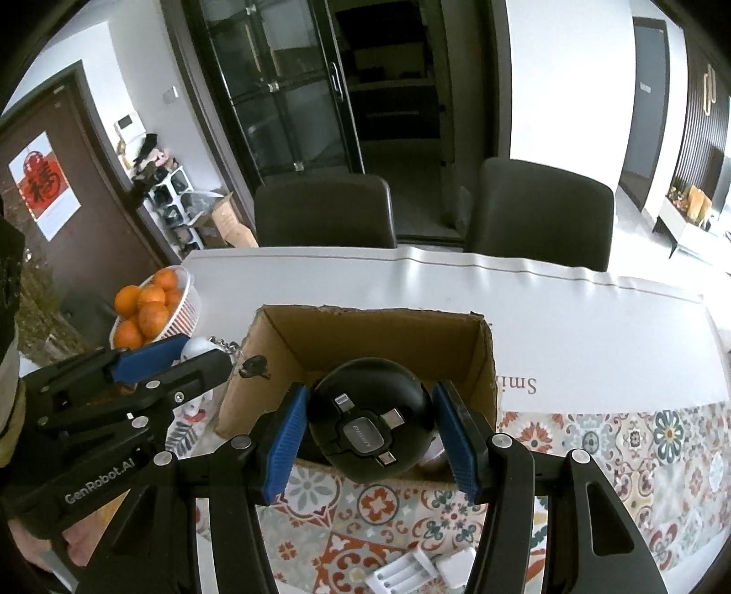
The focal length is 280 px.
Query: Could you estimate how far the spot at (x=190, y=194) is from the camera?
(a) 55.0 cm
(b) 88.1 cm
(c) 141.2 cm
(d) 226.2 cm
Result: c
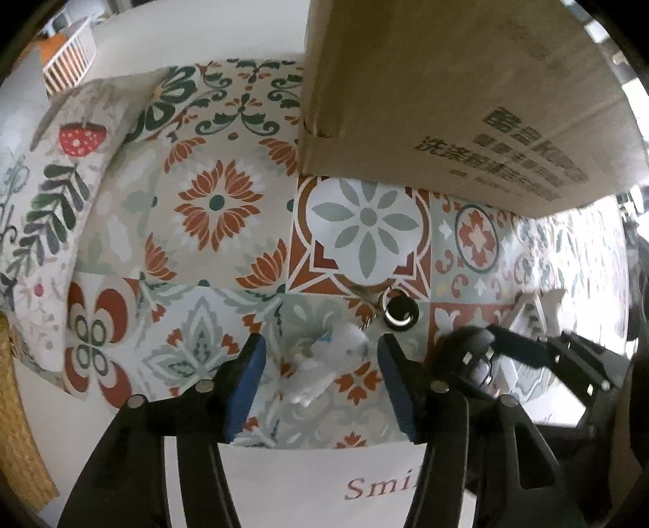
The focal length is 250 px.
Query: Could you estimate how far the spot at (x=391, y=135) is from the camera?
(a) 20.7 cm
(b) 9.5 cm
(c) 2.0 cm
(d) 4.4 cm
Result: b
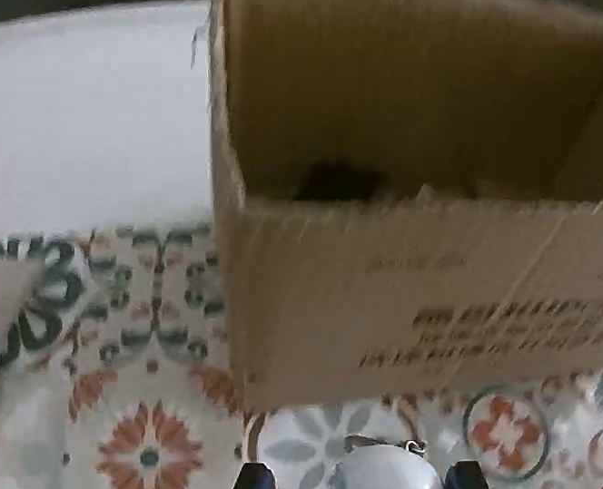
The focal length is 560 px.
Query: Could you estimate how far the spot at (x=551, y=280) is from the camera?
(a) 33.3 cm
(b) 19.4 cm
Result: b
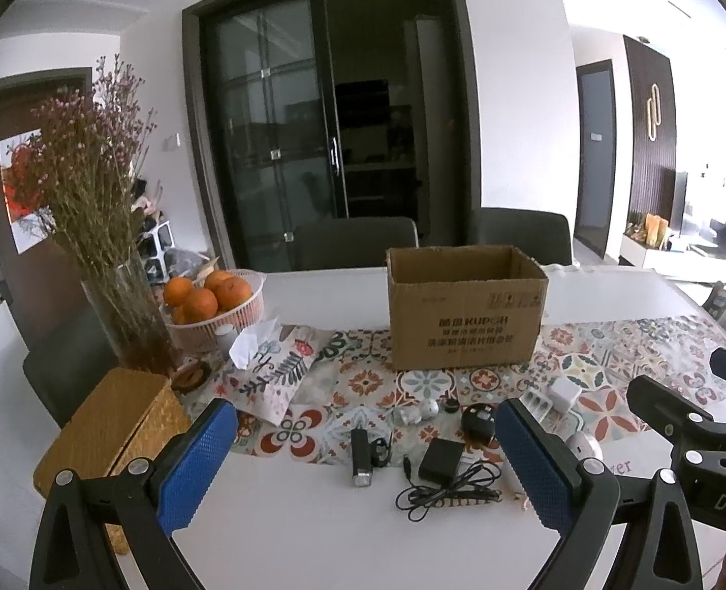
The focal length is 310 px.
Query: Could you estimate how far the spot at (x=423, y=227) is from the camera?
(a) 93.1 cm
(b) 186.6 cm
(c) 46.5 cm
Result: b
